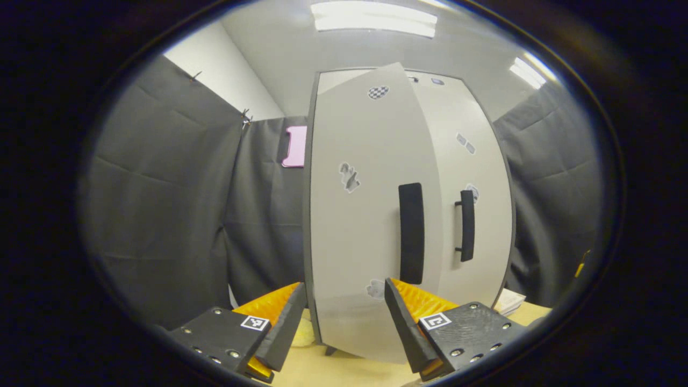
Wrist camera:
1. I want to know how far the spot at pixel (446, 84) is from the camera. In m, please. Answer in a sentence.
The distance from the camera to the spot at pixel (446, 84) comes out to 0.377 meters.
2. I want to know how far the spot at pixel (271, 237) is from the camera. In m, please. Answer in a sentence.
The distance from the camera to the spot at pixel (271, 237) comes out to 0.841 meters.
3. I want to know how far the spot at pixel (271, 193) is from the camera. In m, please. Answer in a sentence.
The distance from the camera to the spot at pixel (271, 193) comes out to 0.917 meters.
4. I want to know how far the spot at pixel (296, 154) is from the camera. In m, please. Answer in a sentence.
The distance from the camera to the spot at pixel (296, 154) comes out to 1.014 meters.
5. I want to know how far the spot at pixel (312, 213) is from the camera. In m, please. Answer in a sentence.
The distance from the camera to the spot at pixel (312, 213) comes out to 0.365 meters.
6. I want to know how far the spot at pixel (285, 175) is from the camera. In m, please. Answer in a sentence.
The distance from the camera to the spot at pixel (285, 175) comes out to 0.962 meters.
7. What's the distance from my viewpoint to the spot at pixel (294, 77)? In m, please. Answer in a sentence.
From the viewpoint of this photo, the spot at pixel (294, 77) is 1.926 meters away.
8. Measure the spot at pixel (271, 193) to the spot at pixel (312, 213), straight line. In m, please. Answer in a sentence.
The distance from the spot at pixel (271, 193) to the spot at pixel (312, 213) is 0.655 meters.
